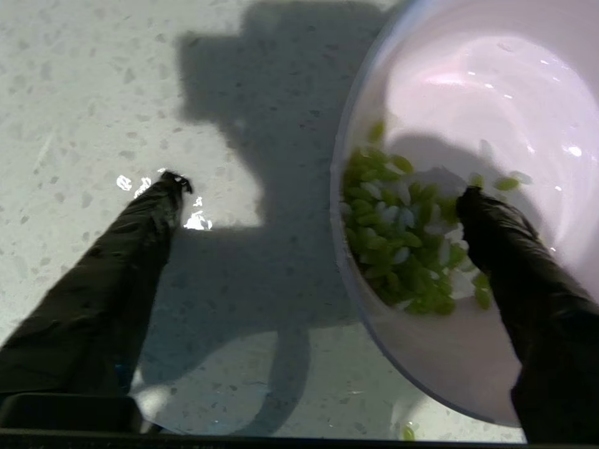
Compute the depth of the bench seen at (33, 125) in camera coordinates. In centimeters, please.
Approximately 12.4 centimeters
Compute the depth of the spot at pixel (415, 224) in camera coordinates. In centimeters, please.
Approximately 13.9 centimeters
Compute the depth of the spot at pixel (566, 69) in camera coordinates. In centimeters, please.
Approximately 13.9 centimeters
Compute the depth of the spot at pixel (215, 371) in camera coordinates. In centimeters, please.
Approximately 15.0 centimeters
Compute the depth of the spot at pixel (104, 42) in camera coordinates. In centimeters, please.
Approximately 12.5 centimeters
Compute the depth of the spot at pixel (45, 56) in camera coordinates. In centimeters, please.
Approximately 12.2 centimeters
